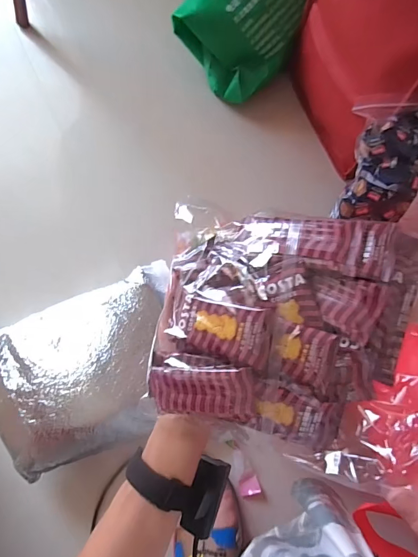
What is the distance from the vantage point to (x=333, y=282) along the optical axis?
0.928 feet

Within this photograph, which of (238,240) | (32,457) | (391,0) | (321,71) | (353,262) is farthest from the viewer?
(321,71)

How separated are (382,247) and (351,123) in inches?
15.00

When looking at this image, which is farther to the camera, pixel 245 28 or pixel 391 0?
pixel 245 28

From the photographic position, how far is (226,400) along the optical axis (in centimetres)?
28.4

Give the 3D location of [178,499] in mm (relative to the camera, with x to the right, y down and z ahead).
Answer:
(-27, 199, 317)

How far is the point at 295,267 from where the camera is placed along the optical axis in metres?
0.28

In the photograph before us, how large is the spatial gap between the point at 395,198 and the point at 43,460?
24.05 inches

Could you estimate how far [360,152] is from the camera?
1.710 ft

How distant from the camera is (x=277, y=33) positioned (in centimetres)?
62.1

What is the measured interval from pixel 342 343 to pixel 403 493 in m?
0.11

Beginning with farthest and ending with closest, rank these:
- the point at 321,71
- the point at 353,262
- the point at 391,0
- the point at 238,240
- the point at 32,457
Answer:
the point at 321,71, the point at 32,457, the point at 391,0, the point at 238,240, the point at 353,262

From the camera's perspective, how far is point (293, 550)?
0.999ft

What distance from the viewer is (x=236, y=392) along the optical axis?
0.28 m

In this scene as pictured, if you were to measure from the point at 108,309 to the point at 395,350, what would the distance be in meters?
0.42

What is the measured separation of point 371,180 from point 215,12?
0.36 m

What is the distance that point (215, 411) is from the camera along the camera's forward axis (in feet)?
0.95

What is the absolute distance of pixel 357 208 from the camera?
535 mm

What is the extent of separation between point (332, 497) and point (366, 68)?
0.51 metres

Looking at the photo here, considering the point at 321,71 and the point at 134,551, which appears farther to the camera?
the point at 321,71

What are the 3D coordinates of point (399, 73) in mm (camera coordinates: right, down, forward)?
(232, -247, 472)

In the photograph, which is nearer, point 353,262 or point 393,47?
point 353,262

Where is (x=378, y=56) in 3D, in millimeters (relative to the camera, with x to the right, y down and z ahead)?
(208, -269, 478)
